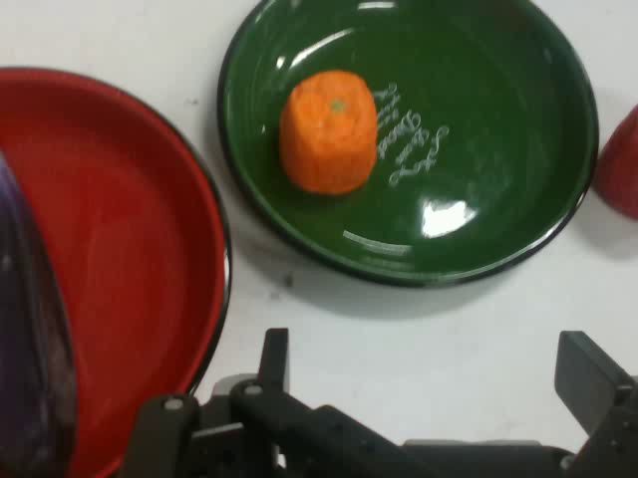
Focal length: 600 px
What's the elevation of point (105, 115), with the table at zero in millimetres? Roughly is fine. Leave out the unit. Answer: 25
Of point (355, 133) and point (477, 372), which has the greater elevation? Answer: point (355, 133)
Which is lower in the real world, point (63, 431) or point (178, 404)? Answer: point (63, 431)
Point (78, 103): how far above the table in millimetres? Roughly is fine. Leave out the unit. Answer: 26
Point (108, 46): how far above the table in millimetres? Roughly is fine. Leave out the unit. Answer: 0
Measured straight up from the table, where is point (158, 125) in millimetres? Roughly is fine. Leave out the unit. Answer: 35
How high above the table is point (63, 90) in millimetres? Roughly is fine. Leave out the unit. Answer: 30
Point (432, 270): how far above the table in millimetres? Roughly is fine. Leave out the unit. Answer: 23
